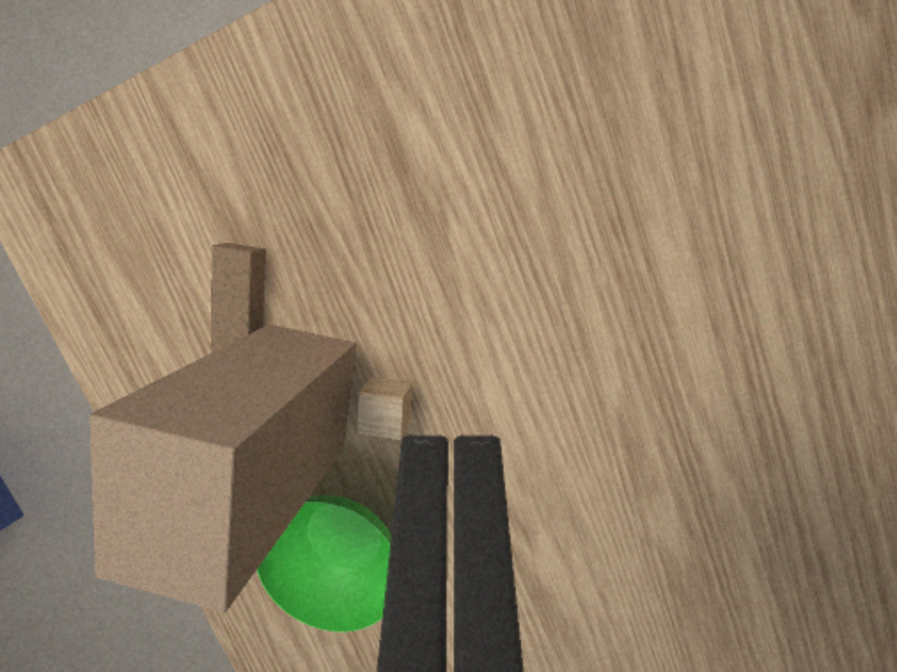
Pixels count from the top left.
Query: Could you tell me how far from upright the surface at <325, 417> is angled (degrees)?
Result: Roughly 0 deg
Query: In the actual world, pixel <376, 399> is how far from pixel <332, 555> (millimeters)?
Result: Roughly 211 mm
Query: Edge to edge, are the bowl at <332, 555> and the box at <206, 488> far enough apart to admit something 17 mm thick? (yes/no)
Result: Yes
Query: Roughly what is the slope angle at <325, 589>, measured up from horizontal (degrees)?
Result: Roughly 51 deg
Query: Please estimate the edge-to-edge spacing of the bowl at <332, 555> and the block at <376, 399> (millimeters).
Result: Roughly 69 mm
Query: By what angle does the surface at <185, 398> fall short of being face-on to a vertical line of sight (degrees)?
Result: Roughly 90 deg
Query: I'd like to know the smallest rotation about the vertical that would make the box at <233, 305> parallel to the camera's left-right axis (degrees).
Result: Roughly 82 deg
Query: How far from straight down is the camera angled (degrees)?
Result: Roughly 17 deg
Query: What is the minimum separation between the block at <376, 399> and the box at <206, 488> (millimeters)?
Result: Roughly 18 mm
